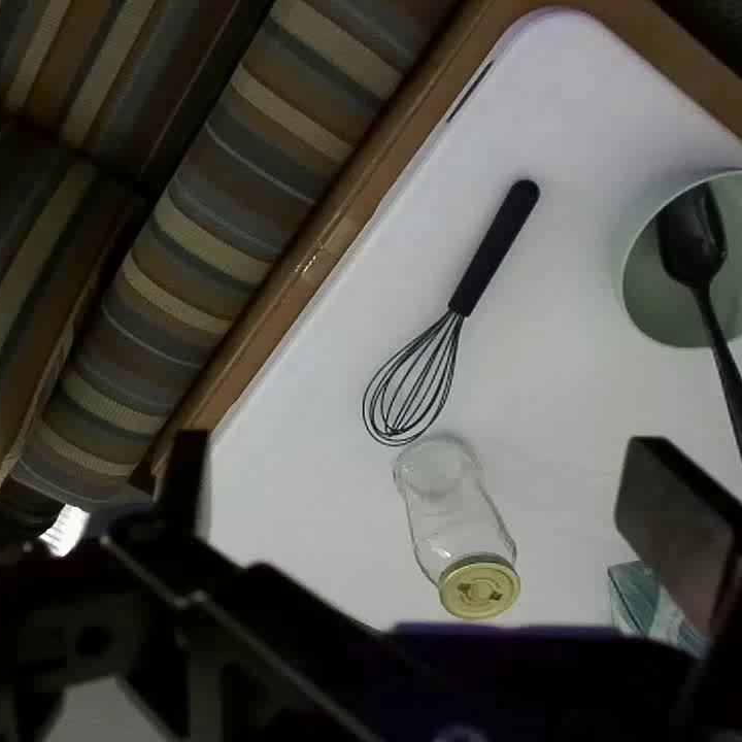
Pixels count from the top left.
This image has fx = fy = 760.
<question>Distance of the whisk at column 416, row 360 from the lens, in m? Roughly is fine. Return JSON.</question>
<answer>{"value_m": 0.72}</answer>
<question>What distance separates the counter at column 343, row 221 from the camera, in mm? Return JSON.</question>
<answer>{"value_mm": 690}</answer>
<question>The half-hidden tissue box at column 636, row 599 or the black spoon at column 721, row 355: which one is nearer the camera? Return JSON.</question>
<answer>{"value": "black spoon"}</answer>
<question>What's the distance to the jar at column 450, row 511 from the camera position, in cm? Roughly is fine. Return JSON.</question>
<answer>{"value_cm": 67}</answer>
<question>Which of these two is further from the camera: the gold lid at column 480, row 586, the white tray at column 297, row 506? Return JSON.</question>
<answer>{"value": "white tray"}</answer>
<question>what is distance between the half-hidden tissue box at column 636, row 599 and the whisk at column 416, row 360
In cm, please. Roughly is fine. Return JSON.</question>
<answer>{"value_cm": 38}</answer>
